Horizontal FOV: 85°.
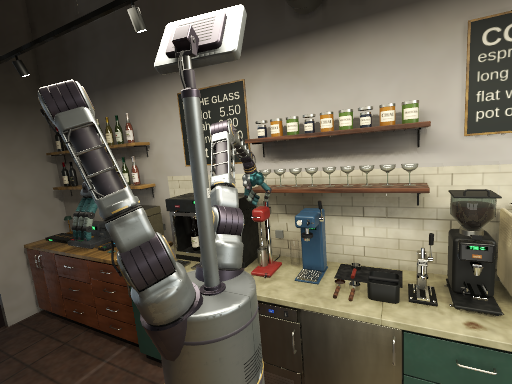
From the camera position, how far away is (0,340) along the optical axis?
3030 millimetres

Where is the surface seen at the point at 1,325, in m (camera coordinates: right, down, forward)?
(-2.988, 1.567, 3.279)

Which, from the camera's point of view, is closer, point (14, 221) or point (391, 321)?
point (391, 321)

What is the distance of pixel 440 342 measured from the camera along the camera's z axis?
1.354m

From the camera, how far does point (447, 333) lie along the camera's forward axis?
1.323 metres

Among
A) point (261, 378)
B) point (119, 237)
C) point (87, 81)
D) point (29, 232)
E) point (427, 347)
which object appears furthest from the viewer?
point (29, 232)

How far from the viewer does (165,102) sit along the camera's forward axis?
8.846 feet

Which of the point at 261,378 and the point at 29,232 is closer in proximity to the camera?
the point at 261,378

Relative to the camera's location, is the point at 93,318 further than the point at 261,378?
Yes

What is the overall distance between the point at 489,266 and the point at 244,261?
4.962 ft

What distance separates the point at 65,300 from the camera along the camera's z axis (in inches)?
122.62

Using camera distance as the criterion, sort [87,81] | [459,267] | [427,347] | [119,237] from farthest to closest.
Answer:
[87,81] → [459,267] → [427,347] → [119,237]

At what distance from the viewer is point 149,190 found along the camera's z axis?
9.876 ft

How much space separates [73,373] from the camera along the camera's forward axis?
2467 millimetres

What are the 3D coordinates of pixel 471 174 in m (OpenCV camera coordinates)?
(1.308, -0.106, 1.694)

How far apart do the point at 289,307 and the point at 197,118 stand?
1.349 meters

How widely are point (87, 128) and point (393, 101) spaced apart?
1774 millimetres

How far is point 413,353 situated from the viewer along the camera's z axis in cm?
142.1

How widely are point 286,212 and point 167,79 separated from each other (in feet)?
5.499

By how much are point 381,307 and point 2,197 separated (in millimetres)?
4043

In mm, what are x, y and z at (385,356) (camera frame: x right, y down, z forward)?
(691, 878, 1490)

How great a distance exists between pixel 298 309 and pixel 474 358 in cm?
86.1

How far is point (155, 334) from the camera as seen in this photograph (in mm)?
789
